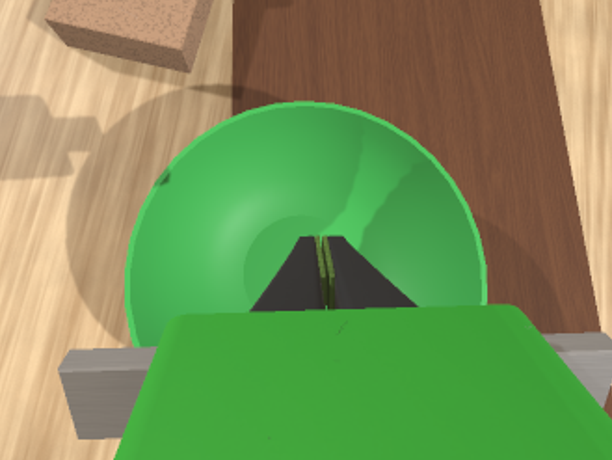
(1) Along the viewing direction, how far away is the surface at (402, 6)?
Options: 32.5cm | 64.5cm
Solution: 32.5cm
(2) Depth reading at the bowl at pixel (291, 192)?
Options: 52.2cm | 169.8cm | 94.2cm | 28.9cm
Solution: 28.9cm
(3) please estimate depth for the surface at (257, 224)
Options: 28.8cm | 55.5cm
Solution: 28.8cm
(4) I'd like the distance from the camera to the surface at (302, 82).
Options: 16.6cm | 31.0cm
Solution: 31.0cm
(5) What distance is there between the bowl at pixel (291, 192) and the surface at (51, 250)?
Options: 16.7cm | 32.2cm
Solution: 16.7cm
